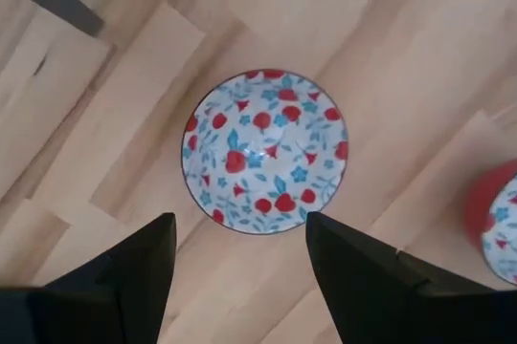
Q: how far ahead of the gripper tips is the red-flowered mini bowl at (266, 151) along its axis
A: 16.0 cm.
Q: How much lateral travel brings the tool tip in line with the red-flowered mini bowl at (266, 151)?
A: Right by 3.3 cm.
